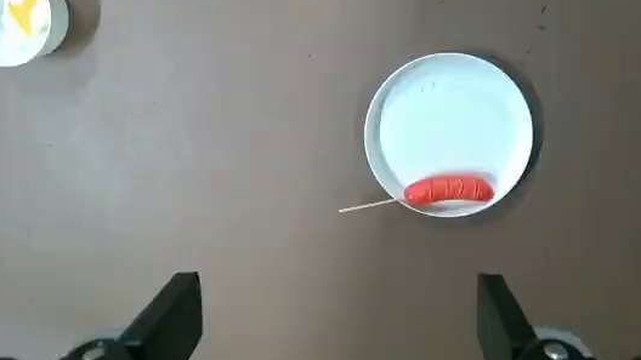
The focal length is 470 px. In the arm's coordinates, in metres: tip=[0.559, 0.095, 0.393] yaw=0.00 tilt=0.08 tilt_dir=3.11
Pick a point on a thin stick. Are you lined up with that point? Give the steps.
Thin stick: pixel (386, 201)
Where the gripper would land: (390, 123)
Offset right in the picture ≈ -0.004 m
Offset up in the picture ≈ -0.093 m
Picture right, in the arm's axes = (cos(yaw), sin(yaw)) = (cos(0.00), sin(0.00)) = (1.000, 0.000)
Picture up, in the arm's axes = (-sin(yaw), cos(yaw)) = (0.000, 1.000)
Move = offset right × picture right + offset up × picture up = -0.004 × (1.000, 0.000) + (-0.093) × (0.000, 1.000) = (-0.004, -0.093) m
New position = tip + move = (0.559, 0.095) + (-0.004, -0.093) = (0.555, 0.002) m
Length of the move = √((-0.004)² + (-0.093)²) = 0.093 m
Lined up (within 0.02 m)? 0.093 ≥ 0.02, so no
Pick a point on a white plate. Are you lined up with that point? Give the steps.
White plate: pixel (448, 112)
Where the gripper would land: (390, 123)
Offset right in the picture ≈ 0.065 m
Offset up in the picture ≈ 0.013 m
Picture right, in the arm's axes = (cos(yaw), sin(yaw)) = (cos(0.00), sin(0.00)) = (1.000, 0.000)
Picture up, in the arm's axes = (-sin(yaw), cos(yaw)) = (0.000, 1.000)
Move = offset right × picture right + offset up × picture up = 0.065 × (1.000, 0.000) + 0.013 × (0.000, 1.000) = (0.065, 0.013) m
New position = tip + move = (0.559, 0.095) + (0.065, 0.013) = (0.624, 0.108) m
Length of the move = √(0.065² + 0.013²) = 0.066 m
Lined up (within 0.02 m)? 0.066 ≥ 0.02, so no
